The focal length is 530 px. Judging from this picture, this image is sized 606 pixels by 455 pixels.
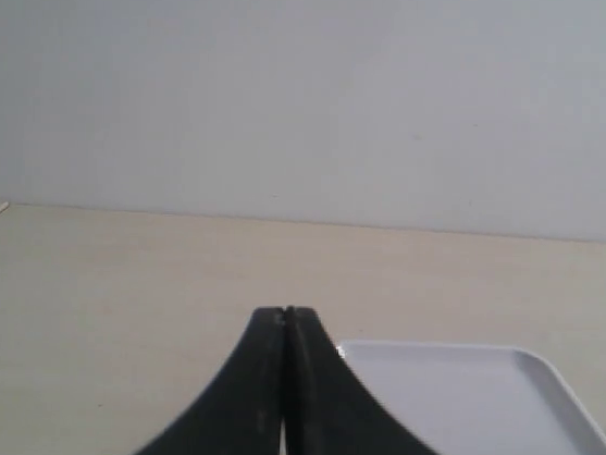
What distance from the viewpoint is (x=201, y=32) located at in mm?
577

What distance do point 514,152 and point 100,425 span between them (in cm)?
52.4

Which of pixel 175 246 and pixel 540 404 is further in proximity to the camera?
pixel 175 246

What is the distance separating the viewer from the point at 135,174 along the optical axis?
0.663 metres

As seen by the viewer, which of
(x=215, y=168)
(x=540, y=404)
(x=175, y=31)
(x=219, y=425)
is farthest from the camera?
(x=215, y=168)

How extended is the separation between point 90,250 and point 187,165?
152 mm

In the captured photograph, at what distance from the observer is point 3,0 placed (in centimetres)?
56.3

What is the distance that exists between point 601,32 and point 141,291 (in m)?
0.548

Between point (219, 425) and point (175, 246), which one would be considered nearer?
point (219, 425)

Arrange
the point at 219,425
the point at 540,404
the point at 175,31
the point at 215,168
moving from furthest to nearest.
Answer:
the point at 215,168 > the point at 175,31 > the point at 540,404 > the point at 219,425

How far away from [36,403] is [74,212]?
1.112 feet

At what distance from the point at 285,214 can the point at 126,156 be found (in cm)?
21.1

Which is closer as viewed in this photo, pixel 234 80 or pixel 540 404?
pixel 540 404

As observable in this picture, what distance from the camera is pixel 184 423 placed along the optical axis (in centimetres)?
7.3

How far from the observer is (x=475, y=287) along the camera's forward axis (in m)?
0.583

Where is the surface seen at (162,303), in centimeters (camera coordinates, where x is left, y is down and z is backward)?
(13.5, 7.2, -51.3)

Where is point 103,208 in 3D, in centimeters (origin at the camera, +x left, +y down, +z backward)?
(25.9, -2.5, -68.9)

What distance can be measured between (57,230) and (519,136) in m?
0.556

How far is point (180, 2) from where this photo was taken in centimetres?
56.2

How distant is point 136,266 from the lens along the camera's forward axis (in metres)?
0.571

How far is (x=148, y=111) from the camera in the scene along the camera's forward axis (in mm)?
622

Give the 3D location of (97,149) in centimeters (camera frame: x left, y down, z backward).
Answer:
(25.2, -9.5, -64.7)

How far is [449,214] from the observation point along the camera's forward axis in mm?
686
